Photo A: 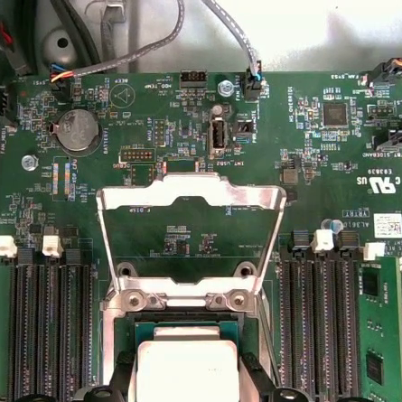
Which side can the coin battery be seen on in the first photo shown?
left
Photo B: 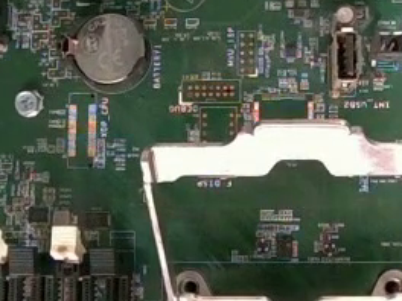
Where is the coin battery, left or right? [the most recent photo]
left
